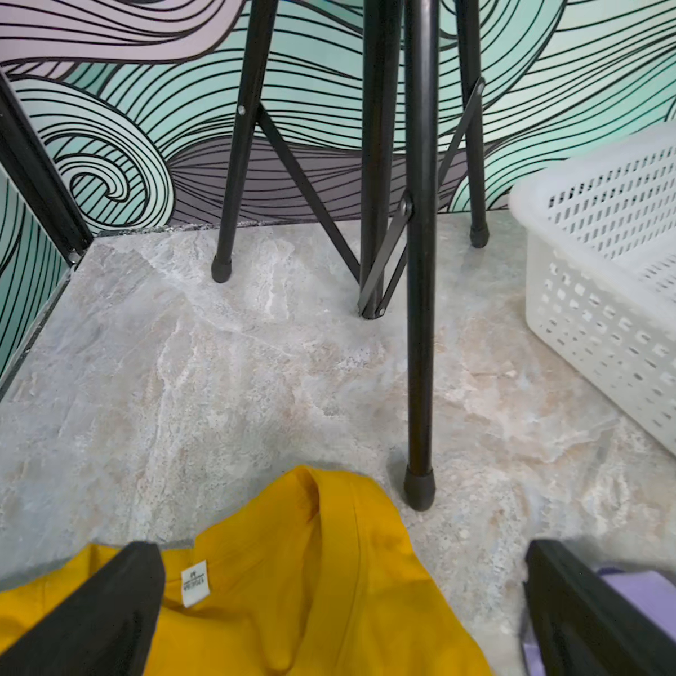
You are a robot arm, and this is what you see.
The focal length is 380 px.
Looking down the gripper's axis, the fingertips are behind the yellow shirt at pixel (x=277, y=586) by 52 mm.
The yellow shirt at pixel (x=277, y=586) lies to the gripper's left.
